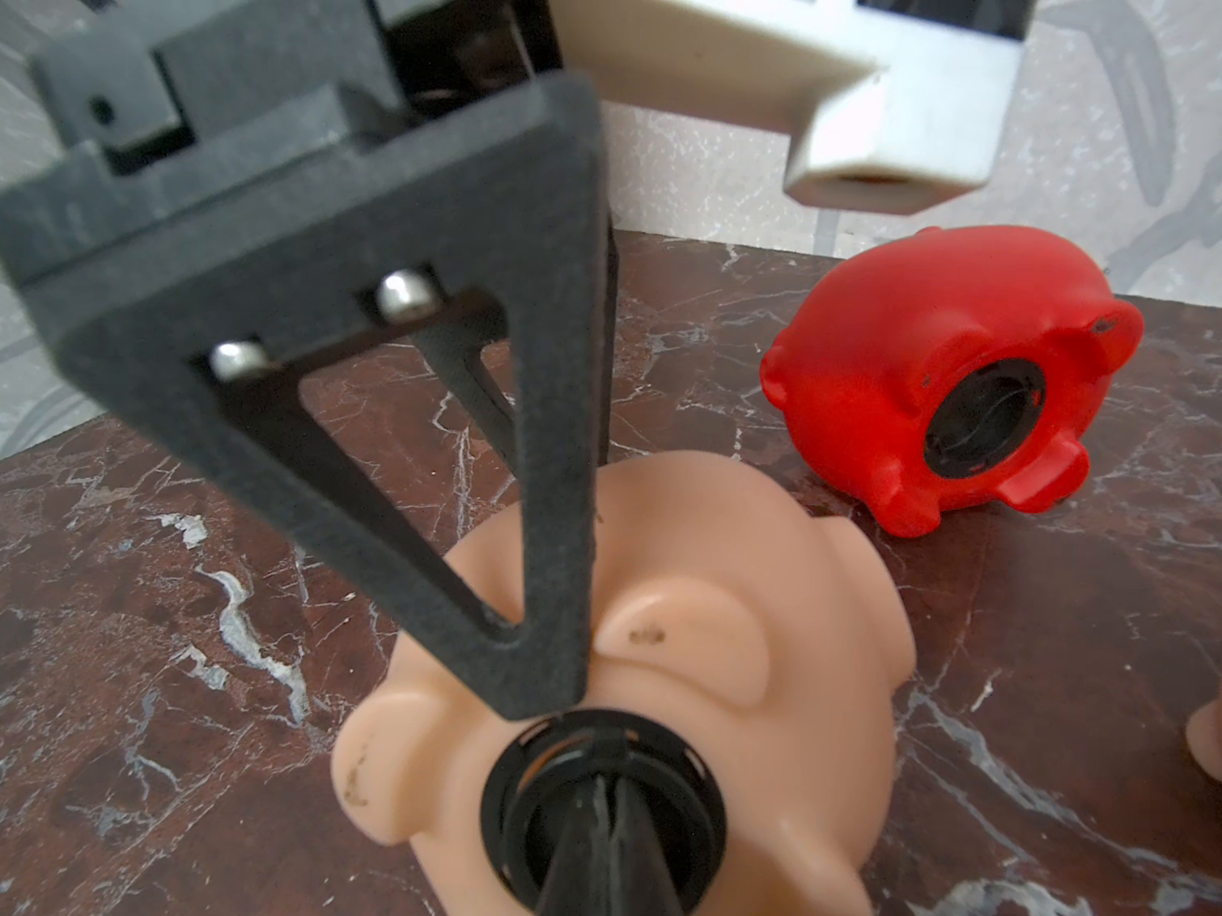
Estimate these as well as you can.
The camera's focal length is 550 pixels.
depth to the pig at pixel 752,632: 8.9 centimeters.
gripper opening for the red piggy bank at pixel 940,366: 11.4 centimeters.
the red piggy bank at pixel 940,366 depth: 16.9 centimeters.
